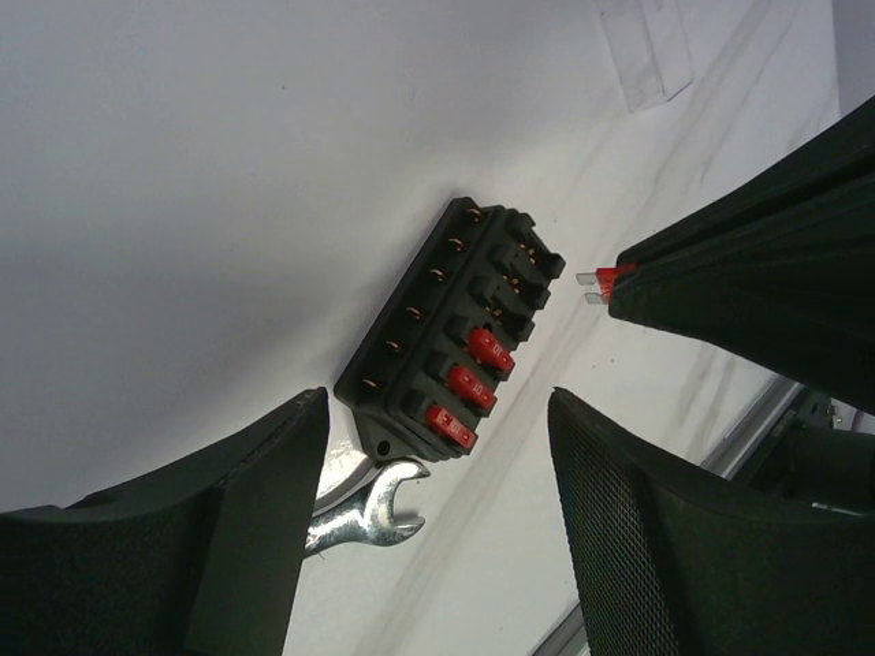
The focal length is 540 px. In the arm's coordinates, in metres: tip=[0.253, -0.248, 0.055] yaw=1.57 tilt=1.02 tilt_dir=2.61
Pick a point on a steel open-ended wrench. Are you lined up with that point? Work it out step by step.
Steel open-ended wrench: at (365, 520)
Going straight down, the gripper lands at: (339, 378)
Offset right in the image ≈ 0.011 m
Offset up in the image ≈ -0.052 m
Image right, in the arm's axes = (cos(yaw), sin(yaw)) = (cos(1.57), sin(1.57)) = (0.001, 1.000)
Image up, in the arm's axes = (-sin(yaw), cos(yaw)) = (-1.000, 0.001)
Move = offset right × image right + offset up × image up = 0.011 × (0.001, 1.000) + (-0.052) × (-1.000, 0.001) = (0.052, 0.011) m
New position = tip + move = (0.253, -0.248) + (0.052, 0.011) = (0.305, -0.237) m
Distance to move = √(0.052² + 0.011²) = 0.053 m
Lined up (within 0.02 m)? 0.053 ≥ 0.02, so no
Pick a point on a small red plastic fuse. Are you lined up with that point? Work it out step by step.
Small red plastic fuse: at (484, 347)
Going straight down, the gripper lands at: (339, 378)
Offset right in the image ≈ 0.039 m
Offset up in the image ≈ 0.010 m
Image right, in the arm's axes = (cos(yaw), sin(yaw)) = (cos(1.57), sin(1.57)) = (0.001, 1.000)
Image up, in the arm's axes = (-sin(yaw), cos(yaw)) = (-1.000, 0.001)
Move = offset right × image right + offset up × image up = 0.039 × (0.001, 1.000) + 0.010 × (-1.000, 0.001) = (-0.010, 0.039) m
New position = tip + move = (0.253, -0.248) + (-0.010, 0.039) = (0.243, -0.209) m
Distance to move = √((-0.010)² + 0.039²) = 0.040 m
Lined up (within 0.02 m)? 0.040 ≥ 0.02, so no
